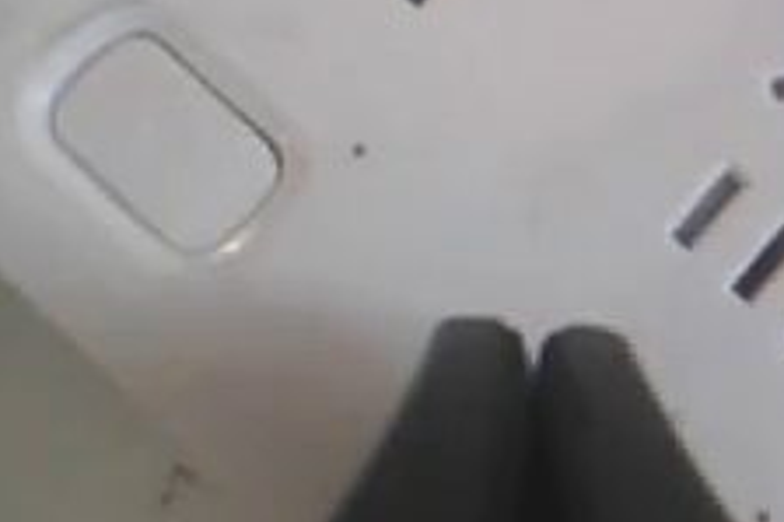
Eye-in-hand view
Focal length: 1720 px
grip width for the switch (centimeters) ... 1.1
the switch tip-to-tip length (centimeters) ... 1.9
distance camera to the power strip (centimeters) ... 14.4
